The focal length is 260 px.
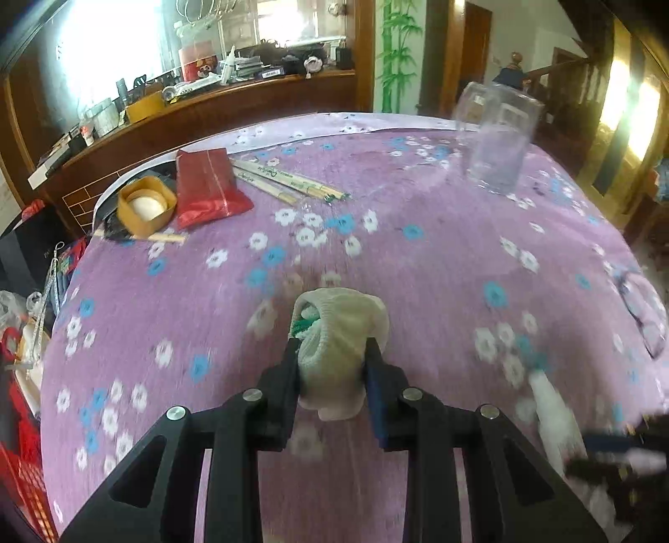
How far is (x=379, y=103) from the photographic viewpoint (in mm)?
683

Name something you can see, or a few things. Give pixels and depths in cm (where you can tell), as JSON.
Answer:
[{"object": "purple flowered tablecloth", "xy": [418, 259], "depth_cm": 21.8}, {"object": "cluttered wooden counter", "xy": [209, 100], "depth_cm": 44.0}, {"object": "red pouch", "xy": [207, 188], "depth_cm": 25.9}, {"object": "clear glass jar", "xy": [498, 138]}, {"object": "yellow box", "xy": [144, 205], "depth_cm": 22.9}, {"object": "crumpled cream paper cup", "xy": [341, 334], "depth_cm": 10.2}]

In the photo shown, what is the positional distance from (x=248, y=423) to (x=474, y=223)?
279mm

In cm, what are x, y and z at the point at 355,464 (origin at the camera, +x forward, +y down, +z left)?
(12.4, 11.1, -1.3)

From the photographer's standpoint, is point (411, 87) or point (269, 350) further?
point (411, 87)

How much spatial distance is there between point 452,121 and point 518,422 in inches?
20.90

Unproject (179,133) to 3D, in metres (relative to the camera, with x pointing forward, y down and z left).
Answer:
(0.478, -0.361, 0.381)

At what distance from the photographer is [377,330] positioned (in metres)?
0.122

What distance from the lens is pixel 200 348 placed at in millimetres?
170

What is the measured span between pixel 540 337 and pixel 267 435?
227 mm

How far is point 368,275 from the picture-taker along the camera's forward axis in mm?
208

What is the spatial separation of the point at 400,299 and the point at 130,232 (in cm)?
29.9

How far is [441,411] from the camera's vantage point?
6.7cm

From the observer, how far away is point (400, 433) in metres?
0.065

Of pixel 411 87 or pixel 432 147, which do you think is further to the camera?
pixel 411 87

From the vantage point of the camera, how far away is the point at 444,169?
1.033ft

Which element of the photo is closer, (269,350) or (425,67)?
(269,350)

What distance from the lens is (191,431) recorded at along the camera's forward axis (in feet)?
0.192
